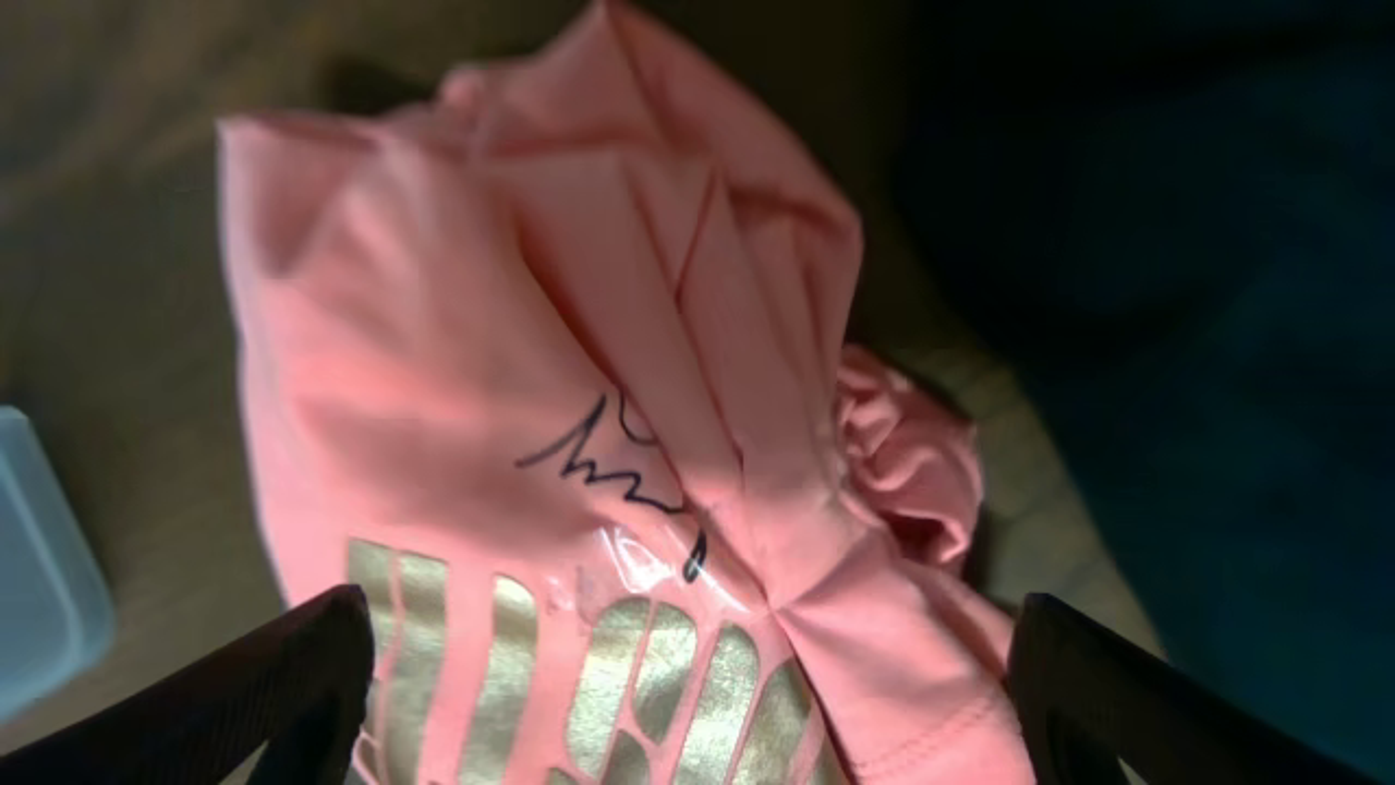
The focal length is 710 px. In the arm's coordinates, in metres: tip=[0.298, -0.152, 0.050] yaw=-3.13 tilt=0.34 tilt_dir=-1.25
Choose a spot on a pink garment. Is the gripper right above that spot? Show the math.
Pink garment: at (583, 443)
Spot straight below the gripper: (706, 579)
Offset right in the picture ≈ -0.021 m
Offset up in the picture ≈ 0.023 m
Picture right, in the arm's axes = (cos(yaw), sin(yaw)) = (cos(-3.13), sin(-3.13)) = (-1.000, -0.012)
Picture up, in the arm's axes = (-sin(yaw), cos(yaw)) = (0.012, -1.000)
Move = offset right × picture right + offset up × picture up = -0.021 × (-1.000, -0.012) + 0.023 × (0.012, -1.000) = (0.021, -0.023) m
Target = tip + move = (0.298, -0.152) + (0.021, -0.023) = (0.319, -0.175) m
Distance to move = √(0.021² + (-0.023)²) = 0.031 m
Lined up (within 0.02 m)? 0.031 ≥ 0.02, so no
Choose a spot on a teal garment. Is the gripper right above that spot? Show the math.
Teal garment: at (1145, 173)
Spot straight below the gripper: (706, 579)
Offset right in the picture ≈ 0.075 m
Offset up in the picture ≈ 0.069 m
Picture right, in the arm's axes = (cos(yaw), sin(yaw)) = (cos(-3.13), sin(-3.13)) = (-1.000, -0.012)
Picture up, in the arm's axes = (-sin(yaw), cos(yaw)) = (0.012, -1.000)
Move = offset right × picture right + offset up × picture up = 0.075 × (-1.000, -0.012) + 0.069 × (0.012, -1.000) = (-0.074, -0.070) m
Target = tip + move = (0.298, -0.152) + (-0.074, -0.070) = (0.224, -0.222) m
Distance to move = √((-0.074)² + (-0.070)²) = 0.102 m
Lined up (within 0.02 m)? 0.102 ≥ 0.02, so no
